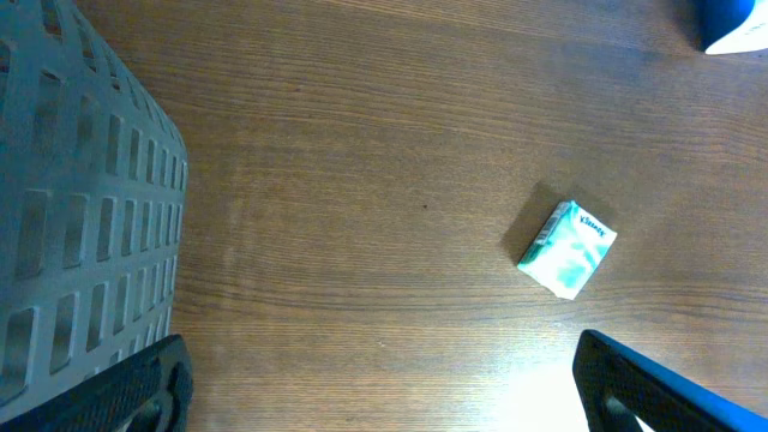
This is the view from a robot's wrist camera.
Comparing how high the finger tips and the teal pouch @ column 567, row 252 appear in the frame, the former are lower.
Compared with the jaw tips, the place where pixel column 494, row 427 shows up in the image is lower.
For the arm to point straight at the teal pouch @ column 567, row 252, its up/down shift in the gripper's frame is 10.6 cm down.
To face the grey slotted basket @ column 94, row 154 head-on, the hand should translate 11.2 cm to the left and 2.9 cm up.
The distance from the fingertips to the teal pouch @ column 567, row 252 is 29.4 cm.
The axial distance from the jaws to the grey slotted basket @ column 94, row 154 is 7.3 cm.
